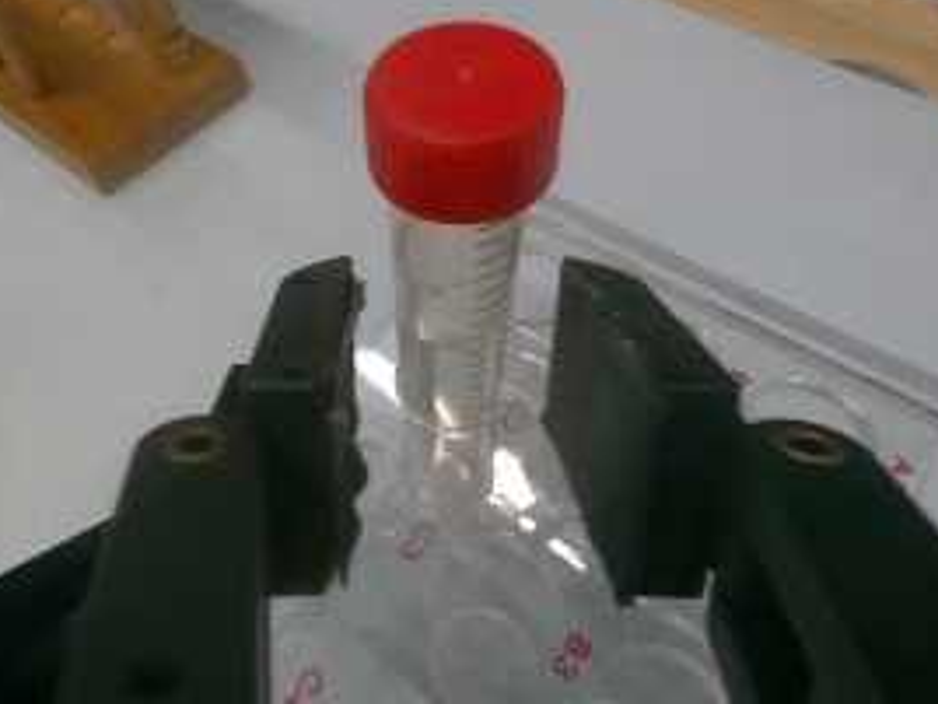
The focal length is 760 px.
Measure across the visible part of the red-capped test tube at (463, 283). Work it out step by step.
True size ≈ 5.0 cm
Endpoints: (463, 22), (463, 432)
Size in the image = 432 - 22 = 410 px
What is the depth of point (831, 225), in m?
0.224
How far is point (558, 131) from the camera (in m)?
0.077
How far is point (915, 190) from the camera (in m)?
0.230
